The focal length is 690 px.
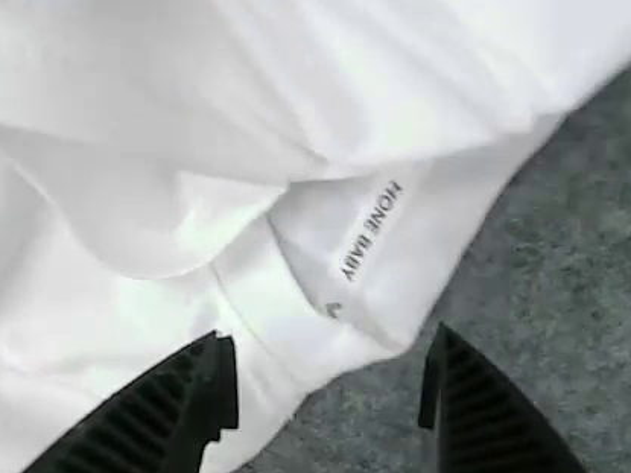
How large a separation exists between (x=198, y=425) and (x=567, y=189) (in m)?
0.109

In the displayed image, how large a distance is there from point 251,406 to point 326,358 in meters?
0.028

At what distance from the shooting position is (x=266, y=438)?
0.687ft

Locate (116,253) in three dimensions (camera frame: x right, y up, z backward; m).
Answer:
(-0.051, -0.004, -0.175)

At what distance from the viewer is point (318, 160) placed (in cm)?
16.2

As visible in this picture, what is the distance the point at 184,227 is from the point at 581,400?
0.404 feet

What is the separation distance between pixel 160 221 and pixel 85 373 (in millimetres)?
59

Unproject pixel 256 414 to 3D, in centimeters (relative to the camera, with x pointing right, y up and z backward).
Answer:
(-1.8, -5.3, -20.2)

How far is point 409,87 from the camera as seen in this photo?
6.09 inches

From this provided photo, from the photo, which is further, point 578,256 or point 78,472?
point 578,256

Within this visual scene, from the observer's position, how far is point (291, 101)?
158mm

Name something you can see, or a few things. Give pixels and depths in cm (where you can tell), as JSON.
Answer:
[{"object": "small label", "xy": [367, 245], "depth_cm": 17.9}, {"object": "white shirt", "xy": [107, 84]}]

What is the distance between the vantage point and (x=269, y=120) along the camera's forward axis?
159mm

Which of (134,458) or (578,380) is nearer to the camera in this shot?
(134,458)

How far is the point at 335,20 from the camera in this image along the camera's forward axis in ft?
0.498

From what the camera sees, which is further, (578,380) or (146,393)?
(578,380)

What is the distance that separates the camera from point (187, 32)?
15.1 cm

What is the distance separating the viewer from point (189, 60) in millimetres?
152
